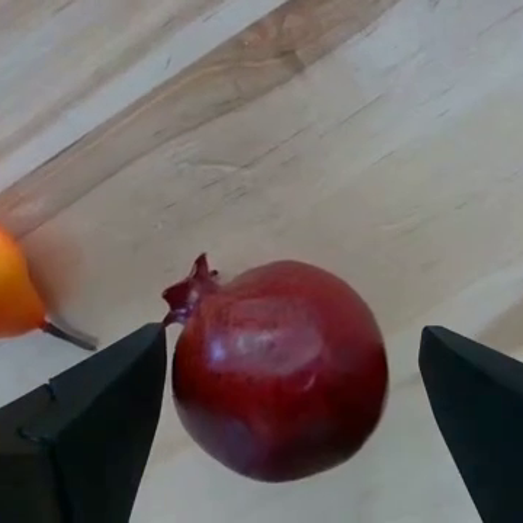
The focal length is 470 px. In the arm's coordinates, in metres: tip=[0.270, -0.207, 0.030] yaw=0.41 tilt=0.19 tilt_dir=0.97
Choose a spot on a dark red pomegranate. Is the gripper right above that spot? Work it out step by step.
Dark red pomegranate: pixel (279, 368)
Going straight down, the gripper lands at: (292, 347)
Gap right in the picture ≈ -0.008 m
Gap up in the picture ≈ 0.005 m, ignoring height (the point only appears below the landing spot because of the viewpoint)
Picture right, in the arm's axes = (cos(yaw), sin(yaw)) = (cos(0.41), sin(0.41)) = (0.917, 0.399)
Picture up, in the arm's axes = (-sin(yaw), cos(yaw)) = (-0.399, 0.917)
Move = gap right × picture right + gap up × picture up = -0.008 × (0.917, 0.399) + 0.005 × (-0.399, 0.917) = (-0.009, 0.001) m
Goal = tip + move = (0.270, -0.207) + (-0.009, 0.001) = (0.261, -0.206) m
Distance to move = √((-0.009)² + 0.001²) = 0.009 m
Lined up (within 0.02 m)? 0.009 < 0.02, so yes
